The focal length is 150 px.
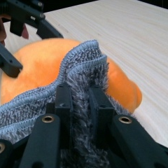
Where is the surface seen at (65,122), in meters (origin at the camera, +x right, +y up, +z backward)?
(-0.009, -0.019, -0.072)

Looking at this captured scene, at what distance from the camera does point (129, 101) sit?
0.467 ft

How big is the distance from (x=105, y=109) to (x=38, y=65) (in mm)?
93

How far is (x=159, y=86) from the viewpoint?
0.809 feet

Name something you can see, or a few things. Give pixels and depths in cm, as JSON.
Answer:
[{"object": "cloth", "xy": [19, 112], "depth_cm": 9.1}, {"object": "ball", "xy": [43, 63], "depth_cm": 14.3}]

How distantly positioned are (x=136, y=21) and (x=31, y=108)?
415 millimetres

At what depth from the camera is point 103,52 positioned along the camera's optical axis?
1.028ft

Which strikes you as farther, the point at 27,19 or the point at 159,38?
the point at 159,38

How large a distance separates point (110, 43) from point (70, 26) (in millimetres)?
133

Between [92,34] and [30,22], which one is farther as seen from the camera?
[92,34]

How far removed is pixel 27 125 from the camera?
0.288 ft

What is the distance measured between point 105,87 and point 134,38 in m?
0.28

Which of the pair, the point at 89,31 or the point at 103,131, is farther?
the point at 89,31

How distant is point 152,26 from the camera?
15.82 inches

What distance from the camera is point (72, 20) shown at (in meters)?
0.43

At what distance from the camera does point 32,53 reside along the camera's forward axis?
0.493 feet

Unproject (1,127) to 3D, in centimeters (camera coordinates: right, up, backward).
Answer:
(-5.1, -2.7, -8.8)

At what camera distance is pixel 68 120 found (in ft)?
0.24
